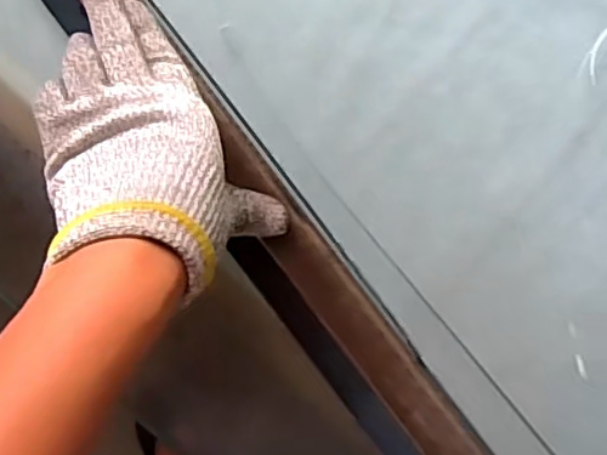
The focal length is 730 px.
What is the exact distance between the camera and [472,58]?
0.405 m

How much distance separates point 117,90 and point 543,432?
0.282 meters

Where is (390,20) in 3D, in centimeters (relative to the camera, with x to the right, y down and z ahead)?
(4.7, -11.6, 40.3)

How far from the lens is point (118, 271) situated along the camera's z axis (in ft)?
0.871

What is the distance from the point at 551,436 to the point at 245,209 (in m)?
0.200

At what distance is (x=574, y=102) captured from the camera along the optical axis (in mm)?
409

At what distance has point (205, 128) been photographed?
0.328m

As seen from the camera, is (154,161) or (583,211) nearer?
(154,161)

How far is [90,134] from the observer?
0.314m

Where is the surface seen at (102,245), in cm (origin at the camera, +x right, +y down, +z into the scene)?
(-7.8, 0.7, 27.6)

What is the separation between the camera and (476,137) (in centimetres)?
40.9

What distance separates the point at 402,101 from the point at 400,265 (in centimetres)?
8.9

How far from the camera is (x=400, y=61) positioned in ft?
1.327

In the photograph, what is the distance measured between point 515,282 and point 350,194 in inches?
3.89

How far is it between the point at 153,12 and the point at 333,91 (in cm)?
10.7

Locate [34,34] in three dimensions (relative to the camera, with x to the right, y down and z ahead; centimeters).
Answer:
(-14.9, -10.7, 37.7)

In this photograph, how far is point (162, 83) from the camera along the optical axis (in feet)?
1.111

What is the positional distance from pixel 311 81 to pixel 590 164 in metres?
0.156

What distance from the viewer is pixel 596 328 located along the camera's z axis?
415 mm
